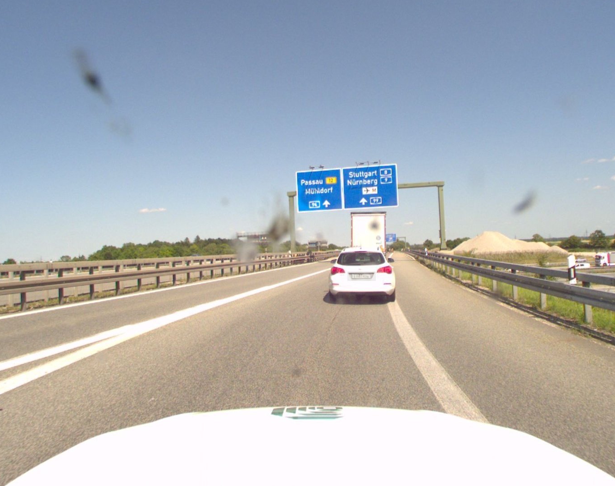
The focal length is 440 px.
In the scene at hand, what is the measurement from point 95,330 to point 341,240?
25.1 meters

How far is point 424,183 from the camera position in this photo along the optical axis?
41.8m

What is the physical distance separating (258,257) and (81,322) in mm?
22305

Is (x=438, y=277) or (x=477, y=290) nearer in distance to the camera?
(x=477, y=290)

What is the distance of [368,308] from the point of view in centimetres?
1067

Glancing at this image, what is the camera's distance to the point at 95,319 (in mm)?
9071

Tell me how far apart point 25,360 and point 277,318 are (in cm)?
460

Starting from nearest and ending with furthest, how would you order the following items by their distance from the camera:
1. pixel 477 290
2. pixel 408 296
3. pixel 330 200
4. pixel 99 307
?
1. pixel 99 307
2. pixel 408 296
3. pixel 477 290
4. pixel 330 200

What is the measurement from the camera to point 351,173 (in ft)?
141

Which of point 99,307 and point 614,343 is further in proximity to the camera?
point 99,307

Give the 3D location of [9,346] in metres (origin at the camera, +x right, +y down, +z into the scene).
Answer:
(-4.62, 1.58, 6.73)

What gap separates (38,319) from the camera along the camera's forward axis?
363 inches

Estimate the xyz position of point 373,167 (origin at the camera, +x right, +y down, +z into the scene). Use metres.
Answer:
(6.50, -7.29, 42.52)

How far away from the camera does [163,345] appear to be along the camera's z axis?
263 inches

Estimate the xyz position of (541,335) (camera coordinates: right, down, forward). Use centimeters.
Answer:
(397, 153, 746)

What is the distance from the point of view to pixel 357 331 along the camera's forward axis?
25.5 feet

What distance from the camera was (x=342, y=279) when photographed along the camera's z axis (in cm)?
1074

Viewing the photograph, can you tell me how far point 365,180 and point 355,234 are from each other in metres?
12.0

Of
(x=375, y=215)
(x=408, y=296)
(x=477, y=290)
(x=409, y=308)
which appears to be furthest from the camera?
(x=375, y=215)

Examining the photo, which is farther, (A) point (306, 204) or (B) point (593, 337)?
(A) point (306, 204)

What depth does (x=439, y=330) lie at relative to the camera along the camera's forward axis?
7843 mm

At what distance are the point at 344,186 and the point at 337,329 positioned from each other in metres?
36.1

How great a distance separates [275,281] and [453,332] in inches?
483
